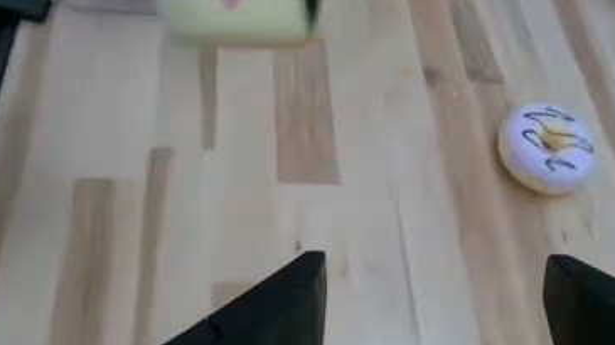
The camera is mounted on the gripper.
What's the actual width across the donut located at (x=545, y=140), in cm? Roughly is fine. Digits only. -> 8
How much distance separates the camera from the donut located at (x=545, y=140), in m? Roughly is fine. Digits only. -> 0.45
